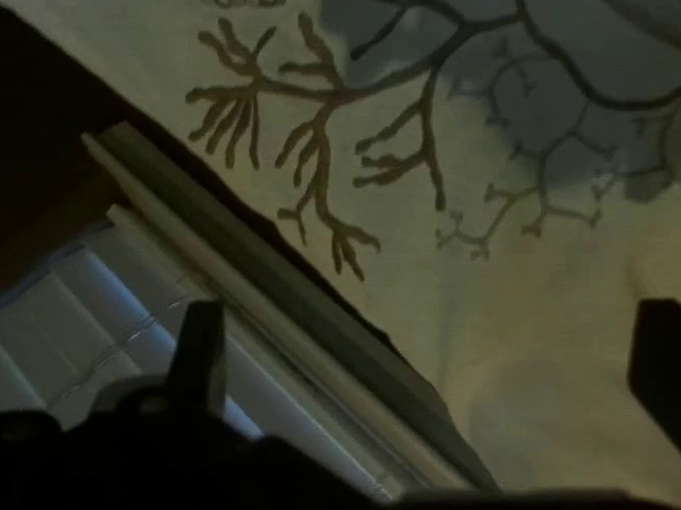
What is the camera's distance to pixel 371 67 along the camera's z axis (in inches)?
10.31

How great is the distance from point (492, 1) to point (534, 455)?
148 mm

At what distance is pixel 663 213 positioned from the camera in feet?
0.740

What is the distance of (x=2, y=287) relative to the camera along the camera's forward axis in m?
0.913

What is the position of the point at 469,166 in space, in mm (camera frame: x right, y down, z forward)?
(41, -28, 246)

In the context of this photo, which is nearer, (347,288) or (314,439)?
(347,288)

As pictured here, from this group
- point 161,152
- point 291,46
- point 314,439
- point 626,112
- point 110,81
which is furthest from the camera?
point 161,152

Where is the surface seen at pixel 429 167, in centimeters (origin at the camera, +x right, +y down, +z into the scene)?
(2.9, -2.9, 25.5)

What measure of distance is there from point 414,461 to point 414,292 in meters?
0.513

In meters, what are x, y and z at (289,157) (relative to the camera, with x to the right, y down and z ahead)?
(-0.019, -0.037, 0.286)

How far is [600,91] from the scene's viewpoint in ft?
0.752

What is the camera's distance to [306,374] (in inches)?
32.09

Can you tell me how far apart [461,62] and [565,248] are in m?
0.068

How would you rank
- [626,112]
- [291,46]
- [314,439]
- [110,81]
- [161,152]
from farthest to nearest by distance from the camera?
[161,152] > [314,439] > [110,81] > [291,46] > [626,112]

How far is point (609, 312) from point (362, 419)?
22.55 inches

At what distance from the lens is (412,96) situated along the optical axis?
25.5cm

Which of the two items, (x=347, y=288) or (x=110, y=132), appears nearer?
(x=347, y=288)

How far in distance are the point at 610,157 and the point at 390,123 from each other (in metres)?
0.072

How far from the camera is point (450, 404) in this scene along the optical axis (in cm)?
27.3

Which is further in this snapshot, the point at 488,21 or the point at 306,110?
the point at 306,110

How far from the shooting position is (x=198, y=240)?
0.863 metres

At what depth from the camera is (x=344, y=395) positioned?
2.570ft

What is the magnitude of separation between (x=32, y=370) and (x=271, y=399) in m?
0.283
